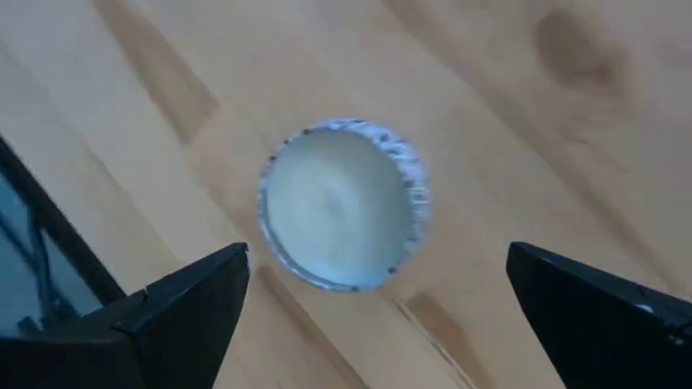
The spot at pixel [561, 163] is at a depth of 0.13 m.
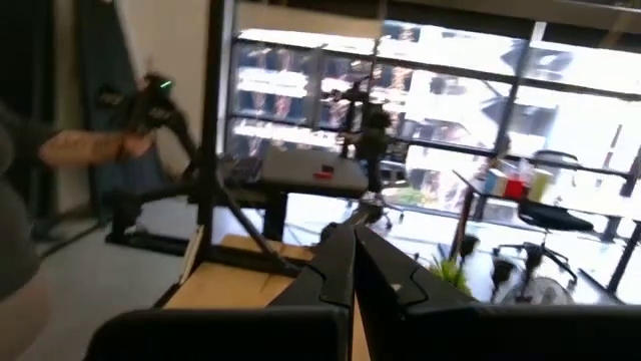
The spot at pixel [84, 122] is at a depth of 2.59 m.
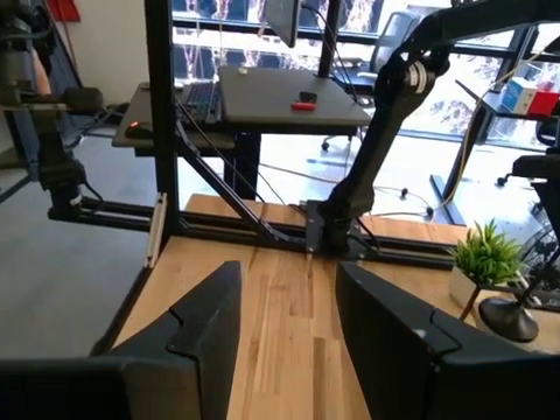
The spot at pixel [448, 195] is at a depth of 2.86 m.
